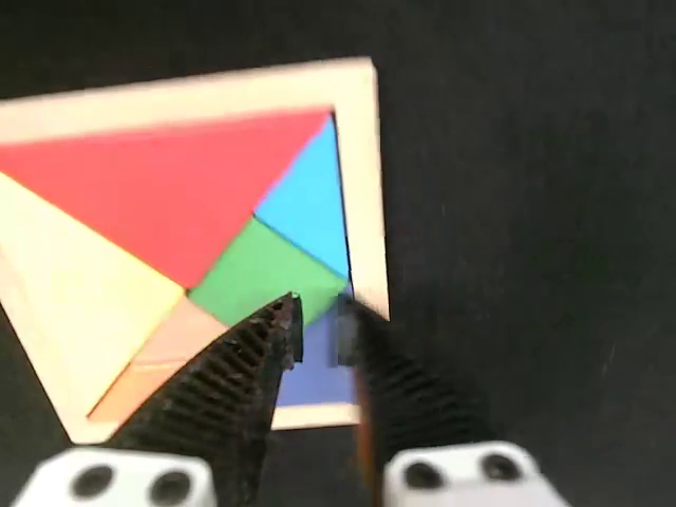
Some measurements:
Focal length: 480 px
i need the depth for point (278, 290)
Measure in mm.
Estimated at 153mm.

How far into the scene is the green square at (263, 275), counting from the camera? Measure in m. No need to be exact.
Close to 0.15m.

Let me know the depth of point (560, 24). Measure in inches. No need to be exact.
Its depth is about 5in.

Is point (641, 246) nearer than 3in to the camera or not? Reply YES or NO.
NO

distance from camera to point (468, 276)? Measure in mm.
159mm or so.

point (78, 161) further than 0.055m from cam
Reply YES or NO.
YES

